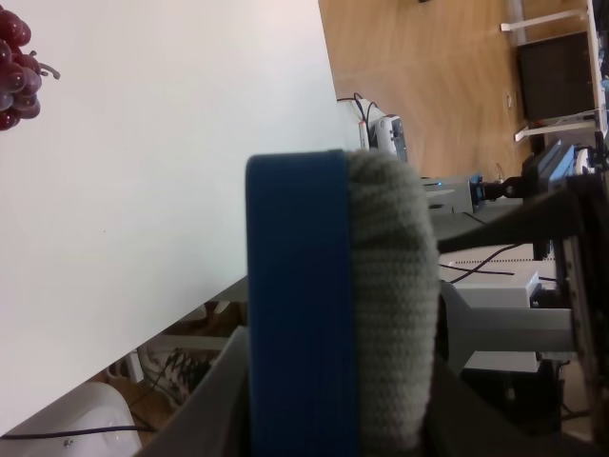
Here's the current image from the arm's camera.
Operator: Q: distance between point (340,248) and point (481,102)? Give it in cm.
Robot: around 483.7 cm
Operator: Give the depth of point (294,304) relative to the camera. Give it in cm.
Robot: around 8.1 cm
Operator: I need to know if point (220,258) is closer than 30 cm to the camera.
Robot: no
